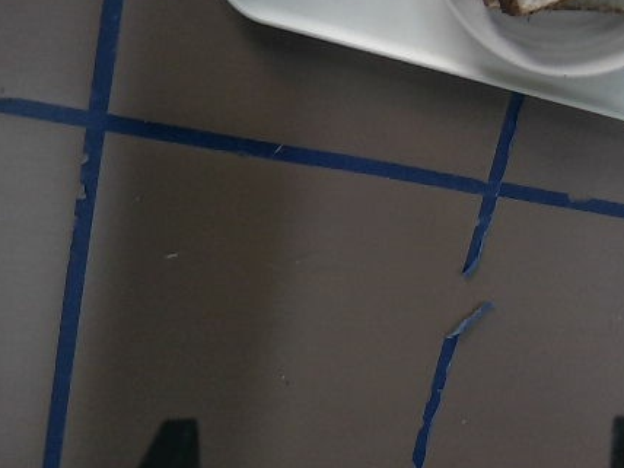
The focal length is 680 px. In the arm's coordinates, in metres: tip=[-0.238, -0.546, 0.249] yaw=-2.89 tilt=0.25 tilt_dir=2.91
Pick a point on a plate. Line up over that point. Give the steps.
Plate: at (554, 44)
Going straight down, the gripper lands at: (274, 196)
Gap right in the picture ≈ 0.173 m
Gap up in the picture ≈ 0.085 m
Picture right, in the arm's axes = (cos(yaw), sin(yaw)) = (cos(-2.89), sin(-2.89)) = (-0.969, -0.249)
Picture up, in the arm's axes = (-sin(yaw), cos(yaw)) = (0.249, -0.969)
Move = gap right × picture right + gap up × picture up = 0.173 × (-0.969, -0.249) + 0.085 × (0.249, -0.969) = (-0.146, -0.125) m
New position = tip + move = (-0.238, -0.546) + (-0.146, -0.125) = (-0.384, -0.671) m
Distance to move = √((-0.146)² + (-0.125)²) = 0.192 m
Already lined up (within 0.02 m)? 0.192 ≥ 0.02, so no
